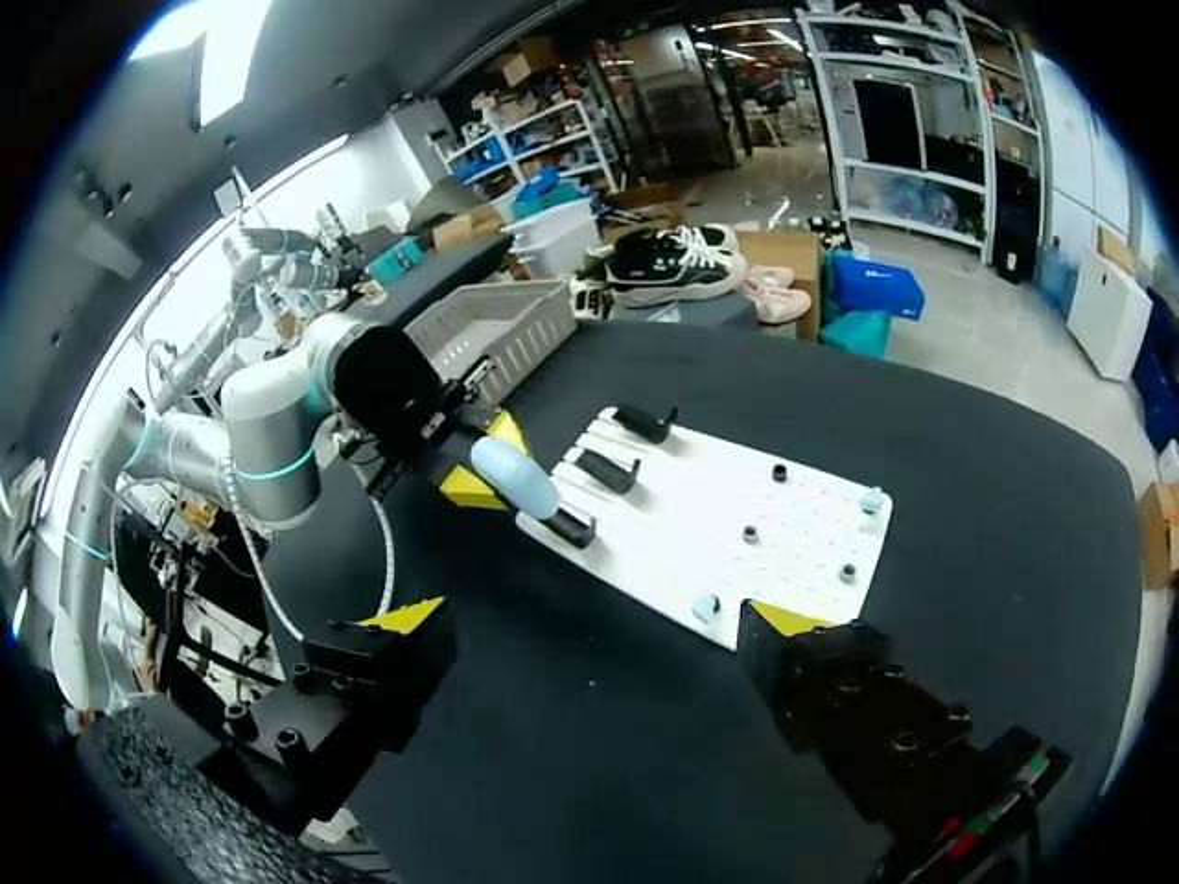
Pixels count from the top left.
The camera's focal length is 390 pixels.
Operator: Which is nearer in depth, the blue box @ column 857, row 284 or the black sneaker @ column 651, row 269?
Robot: the black sneaker
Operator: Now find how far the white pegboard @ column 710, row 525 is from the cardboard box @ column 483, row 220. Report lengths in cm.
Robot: 240.8 cm
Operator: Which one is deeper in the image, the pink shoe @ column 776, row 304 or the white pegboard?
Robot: the pink shoe
